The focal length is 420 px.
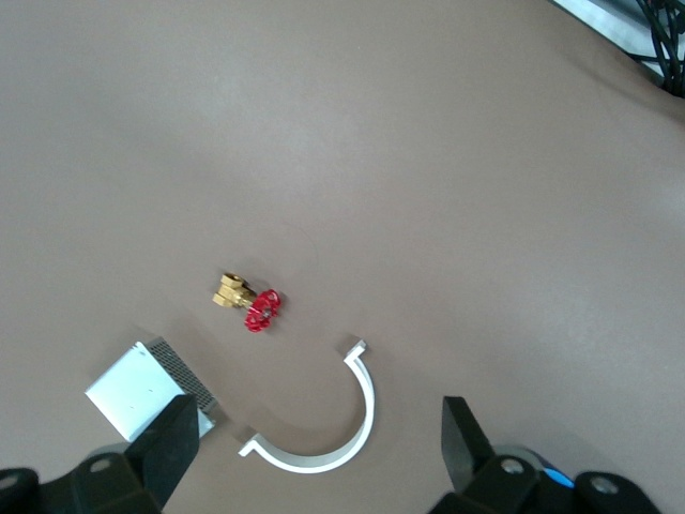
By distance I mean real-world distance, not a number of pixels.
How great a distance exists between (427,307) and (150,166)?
1.198 ft

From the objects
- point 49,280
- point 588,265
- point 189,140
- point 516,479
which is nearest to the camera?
point 516,479

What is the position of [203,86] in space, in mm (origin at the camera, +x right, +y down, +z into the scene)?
(-163, -202, 474)

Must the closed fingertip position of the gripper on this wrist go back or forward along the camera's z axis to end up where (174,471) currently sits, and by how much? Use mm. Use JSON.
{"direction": "back", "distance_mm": 32}

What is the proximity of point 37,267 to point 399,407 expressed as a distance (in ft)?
1.574

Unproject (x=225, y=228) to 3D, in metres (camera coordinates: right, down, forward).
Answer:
(-0.142, -0.039, 0.488)

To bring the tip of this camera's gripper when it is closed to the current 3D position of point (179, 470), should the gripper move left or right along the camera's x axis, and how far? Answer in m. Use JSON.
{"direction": "left", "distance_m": 0.043}

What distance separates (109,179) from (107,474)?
0.481m

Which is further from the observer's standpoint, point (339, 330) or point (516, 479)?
point (339, 330)

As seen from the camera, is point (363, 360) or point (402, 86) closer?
point (402, 86)

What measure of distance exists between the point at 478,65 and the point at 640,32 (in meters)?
0.160

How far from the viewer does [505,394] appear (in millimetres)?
473

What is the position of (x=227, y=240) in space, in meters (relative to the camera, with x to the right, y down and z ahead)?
(-0.140, -0.025, 0.489)

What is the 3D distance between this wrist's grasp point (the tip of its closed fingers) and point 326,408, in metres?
0.351

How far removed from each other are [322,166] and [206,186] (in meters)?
0.140

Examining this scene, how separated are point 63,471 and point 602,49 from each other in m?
0.814

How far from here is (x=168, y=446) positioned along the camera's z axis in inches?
4.97

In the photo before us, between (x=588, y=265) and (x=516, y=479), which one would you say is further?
(x=588, y=265)

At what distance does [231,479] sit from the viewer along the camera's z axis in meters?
0.517

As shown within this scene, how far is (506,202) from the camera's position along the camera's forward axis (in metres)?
0.453

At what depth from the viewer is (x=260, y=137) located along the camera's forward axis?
0.474m

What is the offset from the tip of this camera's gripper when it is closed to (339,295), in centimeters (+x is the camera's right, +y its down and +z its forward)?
(0.3, -2.3, 31.7)

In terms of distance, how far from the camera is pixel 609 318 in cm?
45.3

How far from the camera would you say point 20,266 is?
1.699 ft

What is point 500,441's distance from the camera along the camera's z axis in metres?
0.479

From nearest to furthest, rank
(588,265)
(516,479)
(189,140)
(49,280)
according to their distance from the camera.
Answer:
1. (516,479)
2. (588,265)
3. (189,140)
4. (49,280)

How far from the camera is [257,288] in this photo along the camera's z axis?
491 mm
